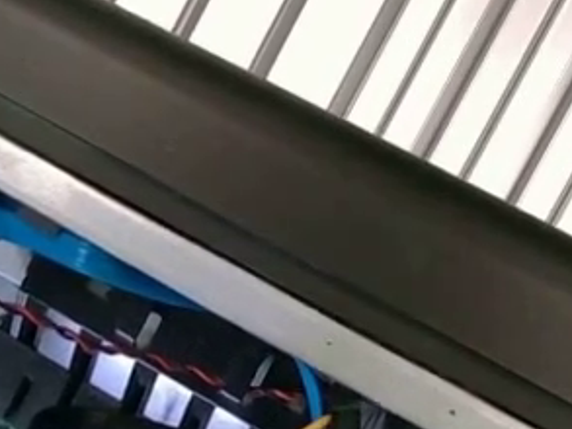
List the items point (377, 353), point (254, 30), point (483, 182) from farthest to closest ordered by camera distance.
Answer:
point (254, 30)
point (483, 182)
point (377, 353)

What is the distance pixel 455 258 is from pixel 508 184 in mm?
184

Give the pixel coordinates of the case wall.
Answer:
(346, 258)

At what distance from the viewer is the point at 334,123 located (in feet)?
0.55

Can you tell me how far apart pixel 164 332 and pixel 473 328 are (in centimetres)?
10.9

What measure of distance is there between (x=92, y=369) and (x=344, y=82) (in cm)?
17.0

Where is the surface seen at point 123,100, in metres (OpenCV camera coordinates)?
(-0.035, -0.024, 0.168)

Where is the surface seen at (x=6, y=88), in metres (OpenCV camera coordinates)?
(-0.062, -0.028, 0.173)

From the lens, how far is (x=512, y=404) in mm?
150

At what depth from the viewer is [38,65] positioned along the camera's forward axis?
6.77 inches

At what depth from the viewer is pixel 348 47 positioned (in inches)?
13.52

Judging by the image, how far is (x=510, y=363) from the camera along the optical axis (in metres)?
0.15

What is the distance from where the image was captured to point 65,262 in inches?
6.90

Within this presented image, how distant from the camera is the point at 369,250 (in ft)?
0.51

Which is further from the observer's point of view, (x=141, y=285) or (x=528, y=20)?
(x=528, y=20)

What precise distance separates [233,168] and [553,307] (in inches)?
2.78

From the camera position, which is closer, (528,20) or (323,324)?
(323,324)

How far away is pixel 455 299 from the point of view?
0.15 meters
